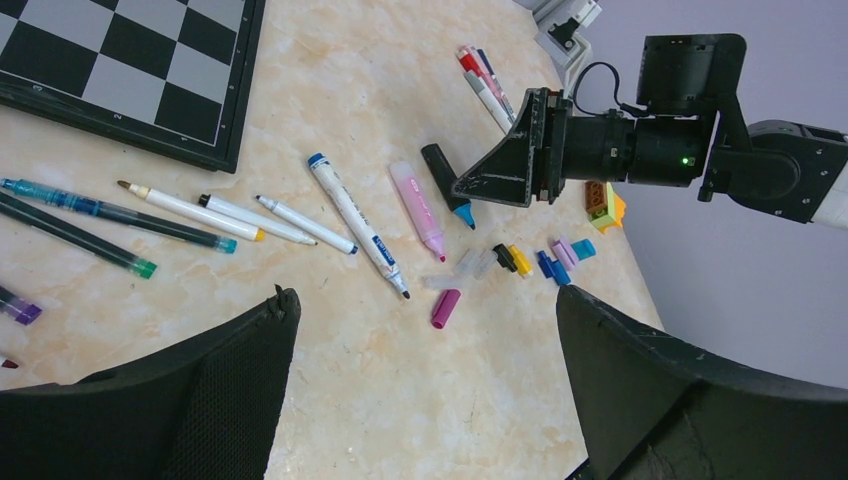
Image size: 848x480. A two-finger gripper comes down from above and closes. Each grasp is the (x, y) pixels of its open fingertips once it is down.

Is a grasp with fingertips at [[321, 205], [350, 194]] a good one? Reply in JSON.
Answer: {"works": true}

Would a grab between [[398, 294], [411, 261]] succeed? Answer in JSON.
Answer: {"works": false, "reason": "slips"}

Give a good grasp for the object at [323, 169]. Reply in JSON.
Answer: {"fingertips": [[330, 226], [362, 206]]}

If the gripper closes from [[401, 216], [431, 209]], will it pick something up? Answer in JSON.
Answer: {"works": true}

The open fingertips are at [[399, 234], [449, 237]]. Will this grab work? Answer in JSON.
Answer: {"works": true}

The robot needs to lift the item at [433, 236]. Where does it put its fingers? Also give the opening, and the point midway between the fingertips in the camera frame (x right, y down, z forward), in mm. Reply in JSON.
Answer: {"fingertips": [[383, 200], [430, 188]], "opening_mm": 67, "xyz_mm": [-22, -44, 413]}

